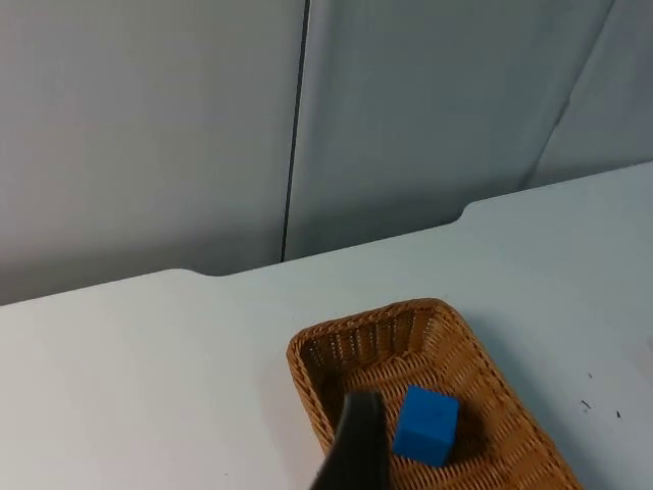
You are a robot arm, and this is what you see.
Operator: How far back from the surface at (97, 27) is the surface at (139, 354) along the optical axis in millimetres? Answer in JSON.
Robot: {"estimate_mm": 127}
Operator: The basket at (306, 373) is how far from the camera in millimetres? Answer in JSON.
Robot: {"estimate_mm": 595}
Operator: From the cube at (427, 426), how far is the surface at (138, 62) in millimetres? Answer in JSON.
Robot: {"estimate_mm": 423}
Operator: What's the distance to the cube at (427, 426) from the camera position in millimetres? Answer in JSON.
Robot: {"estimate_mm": 572}
Operator: distance the surface at (139, 354) and the basket at (306, 373)
Measure in millimetres. Answer in JSON.
Robot: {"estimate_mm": 192}
Operator: What's the depth to the surface at (34, 305) in millimetres? Answer in JSON.
Robot: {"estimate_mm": 693}
Operator: Which has more distance from the camera: the surface at (507, 70) or the surface at (64, 151)? Answer in JSON.
Robot: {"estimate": "surface at (507, 70)"}
Operator: dist the surface at (507, 70) to the surface at (319, 462) in millimetres? Answer in JSON.
Robot: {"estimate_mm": 507}
